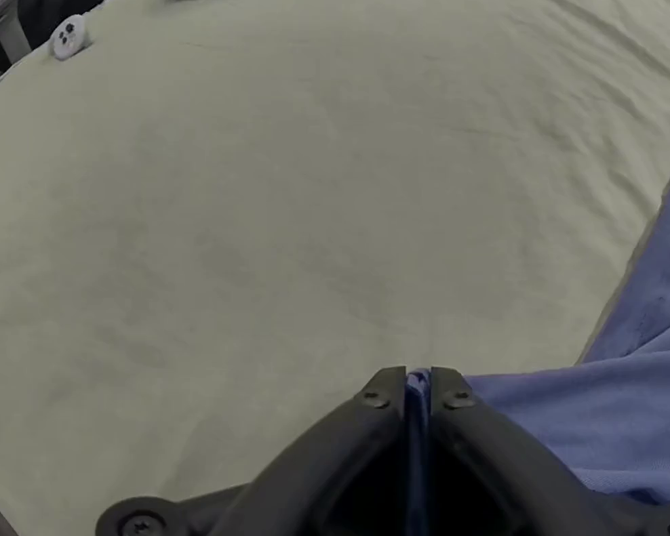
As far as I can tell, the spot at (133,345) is 17.0 centimetres from the camera.
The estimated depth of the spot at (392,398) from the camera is 9.5 centimetres.
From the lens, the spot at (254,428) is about 14.4 centimetres away.
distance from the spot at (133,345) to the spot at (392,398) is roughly 13.4 centimetres
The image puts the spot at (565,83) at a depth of 23.1 centimetres.
